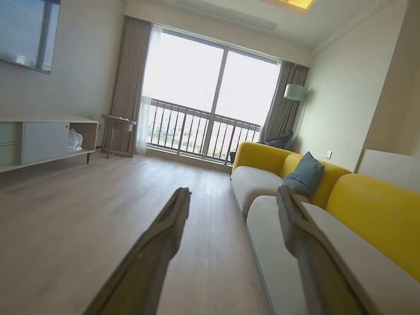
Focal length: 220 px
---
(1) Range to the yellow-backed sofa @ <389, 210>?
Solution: 93cm.
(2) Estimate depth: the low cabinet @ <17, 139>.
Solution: 150cm.
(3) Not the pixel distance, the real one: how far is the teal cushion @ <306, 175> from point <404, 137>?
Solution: 84cm.
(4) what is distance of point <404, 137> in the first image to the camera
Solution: 154cm.
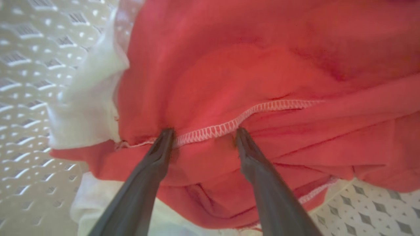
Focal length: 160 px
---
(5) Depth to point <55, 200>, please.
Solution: 12cm.
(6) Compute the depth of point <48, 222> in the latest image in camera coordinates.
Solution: 11cm.
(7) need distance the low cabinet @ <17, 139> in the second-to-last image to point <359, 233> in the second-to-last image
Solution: 216cm.
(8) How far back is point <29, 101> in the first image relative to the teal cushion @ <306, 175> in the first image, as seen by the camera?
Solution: 27cm.
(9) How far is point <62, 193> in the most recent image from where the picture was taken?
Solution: 12cm.
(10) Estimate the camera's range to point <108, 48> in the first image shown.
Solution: 279cm.
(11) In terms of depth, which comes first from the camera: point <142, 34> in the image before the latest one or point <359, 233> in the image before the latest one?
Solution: Point <359, 233> in the image before the latest one.
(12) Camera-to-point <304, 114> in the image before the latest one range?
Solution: 300cm.
